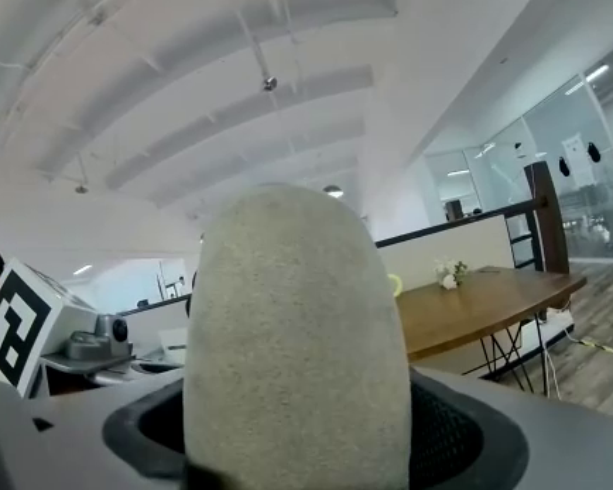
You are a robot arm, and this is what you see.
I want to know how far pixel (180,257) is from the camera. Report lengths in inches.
Its depth is about 210.6 inches.
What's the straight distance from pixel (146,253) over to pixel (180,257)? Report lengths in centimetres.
107.6 centimetres
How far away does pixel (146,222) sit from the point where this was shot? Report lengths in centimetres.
Pixel (146,222) sits about 439.2 centimetres away.
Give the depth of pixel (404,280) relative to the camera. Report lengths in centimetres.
It's about 104.8 centimetres away.
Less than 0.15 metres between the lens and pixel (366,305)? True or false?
true
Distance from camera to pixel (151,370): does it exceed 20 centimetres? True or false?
false
